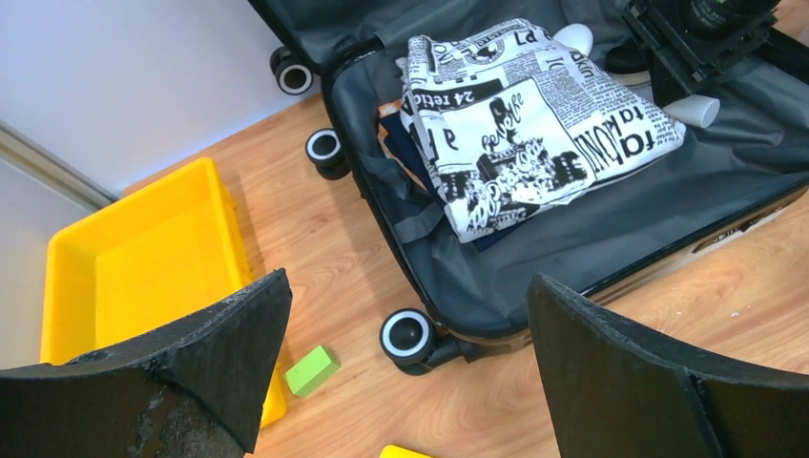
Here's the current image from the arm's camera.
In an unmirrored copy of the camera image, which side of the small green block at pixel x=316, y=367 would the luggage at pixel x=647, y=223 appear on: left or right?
right
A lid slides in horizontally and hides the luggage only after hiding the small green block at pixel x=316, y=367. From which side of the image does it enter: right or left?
left
